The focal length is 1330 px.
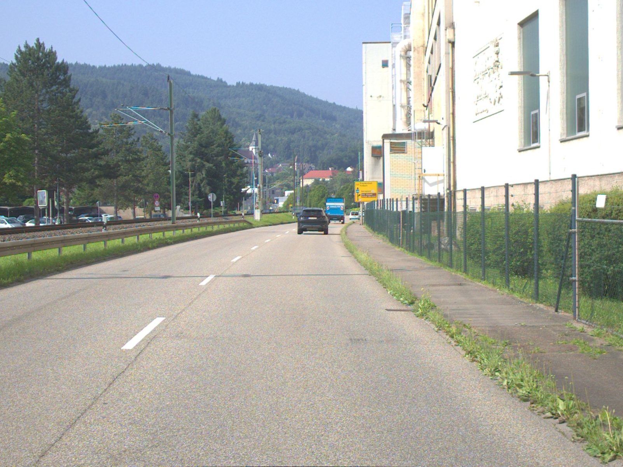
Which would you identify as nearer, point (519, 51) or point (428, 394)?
point (428, 394)

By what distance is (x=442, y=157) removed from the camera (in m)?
56.1

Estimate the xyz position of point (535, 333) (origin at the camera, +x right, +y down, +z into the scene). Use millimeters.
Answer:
(2601, 1154, 15539)

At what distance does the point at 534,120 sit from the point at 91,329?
27.5 meters

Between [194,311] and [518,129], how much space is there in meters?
26.0

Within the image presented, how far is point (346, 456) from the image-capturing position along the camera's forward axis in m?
8.40

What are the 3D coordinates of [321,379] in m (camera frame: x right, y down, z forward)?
(0.09, 1.32, 12.16)

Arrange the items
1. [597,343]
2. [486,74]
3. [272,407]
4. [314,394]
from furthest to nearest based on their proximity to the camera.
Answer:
[486,74] → [597,343] → [314,394] → [272,407]

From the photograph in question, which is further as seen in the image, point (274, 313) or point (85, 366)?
point (274, 313)

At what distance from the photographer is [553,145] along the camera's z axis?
127 ft

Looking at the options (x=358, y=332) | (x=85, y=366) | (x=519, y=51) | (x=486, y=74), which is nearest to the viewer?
(x=85, y=366)

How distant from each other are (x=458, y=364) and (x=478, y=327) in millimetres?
2748

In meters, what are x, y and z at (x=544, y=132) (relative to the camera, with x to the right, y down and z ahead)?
(7.10, -3.05, 40.74)

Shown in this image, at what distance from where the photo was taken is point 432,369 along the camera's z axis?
13.1 m

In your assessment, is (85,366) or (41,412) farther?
(85,366)

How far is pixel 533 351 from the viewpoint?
45.4 feet

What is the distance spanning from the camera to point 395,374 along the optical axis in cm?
1267

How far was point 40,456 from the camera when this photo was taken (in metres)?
8.25

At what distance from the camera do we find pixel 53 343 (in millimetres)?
14895

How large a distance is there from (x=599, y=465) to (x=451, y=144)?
48251 millimetres

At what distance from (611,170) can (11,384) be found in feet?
76.5

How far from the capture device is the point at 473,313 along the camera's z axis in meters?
18.5

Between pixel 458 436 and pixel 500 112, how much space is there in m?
38.2
